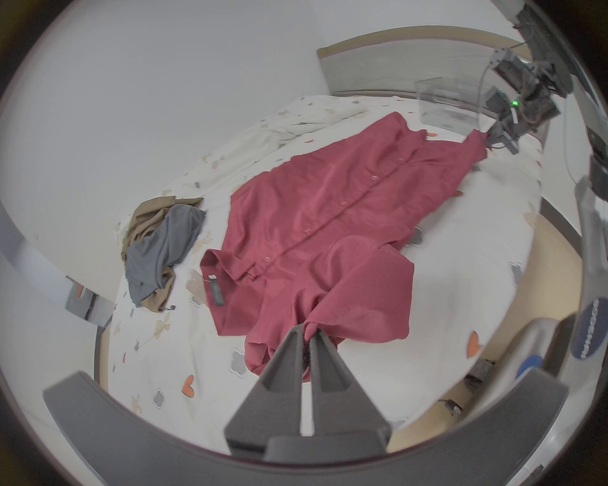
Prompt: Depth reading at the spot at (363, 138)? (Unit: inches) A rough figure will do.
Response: Approx. 16 inches

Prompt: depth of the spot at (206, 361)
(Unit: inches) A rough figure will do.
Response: Approx. 9 inches

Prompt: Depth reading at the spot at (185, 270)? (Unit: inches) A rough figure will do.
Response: Approx. 15 inches

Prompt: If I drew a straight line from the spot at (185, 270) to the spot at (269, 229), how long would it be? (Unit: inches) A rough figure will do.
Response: Approx. 11 inches

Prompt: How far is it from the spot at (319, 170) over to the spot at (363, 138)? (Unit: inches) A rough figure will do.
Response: Approx. 7 inches

